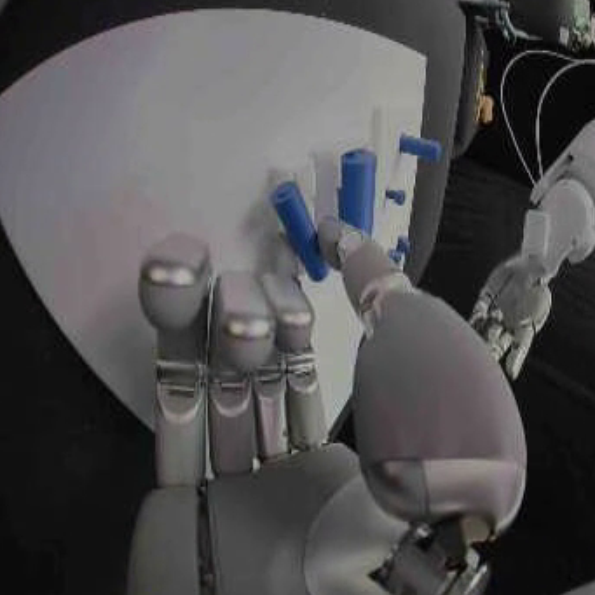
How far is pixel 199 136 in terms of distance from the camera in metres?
0.086

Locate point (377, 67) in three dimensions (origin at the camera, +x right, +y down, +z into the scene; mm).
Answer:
(60, -151, 149)

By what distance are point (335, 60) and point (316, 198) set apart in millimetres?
75

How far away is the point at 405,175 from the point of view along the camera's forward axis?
258 mm

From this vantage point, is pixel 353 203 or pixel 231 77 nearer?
pixel 231 77

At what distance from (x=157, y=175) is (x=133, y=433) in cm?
10.1

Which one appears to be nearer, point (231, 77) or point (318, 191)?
point (231, 77)

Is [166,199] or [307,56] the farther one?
[307,56]

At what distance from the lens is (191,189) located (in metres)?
0.091

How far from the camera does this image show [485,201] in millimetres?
1513

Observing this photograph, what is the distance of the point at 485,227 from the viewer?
4.274ft

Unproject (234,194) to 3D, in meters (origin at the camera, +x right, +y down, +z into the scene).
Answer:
(-0.030, -0.039, 0.108)

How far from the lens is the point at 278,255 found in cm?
14.1

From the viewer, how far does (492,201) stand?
151.4 centimetres

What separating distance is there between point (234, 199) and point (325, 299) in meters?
0.115

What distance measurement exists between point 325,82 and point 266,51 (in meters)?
0.046

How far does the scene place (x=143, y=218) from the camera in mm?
81
